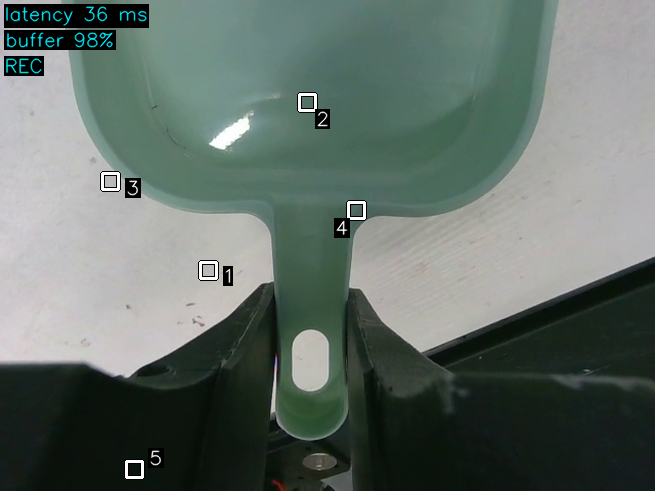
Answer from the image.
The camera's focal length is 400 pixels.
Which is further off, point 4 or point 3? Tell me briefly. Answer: Probably point 3.
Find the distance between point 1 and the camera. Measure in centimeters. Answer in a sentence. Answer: The depth is 22.5 centimetres.
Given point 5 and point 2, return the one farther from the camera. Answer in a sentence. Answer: It would be point 2.
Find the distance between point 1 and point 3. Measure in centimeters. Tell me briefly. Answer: Roughly 6.7 centimetres.
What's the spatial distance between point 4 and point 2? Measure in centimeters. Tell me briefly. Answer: About 5.1 centimetres, straight-line.
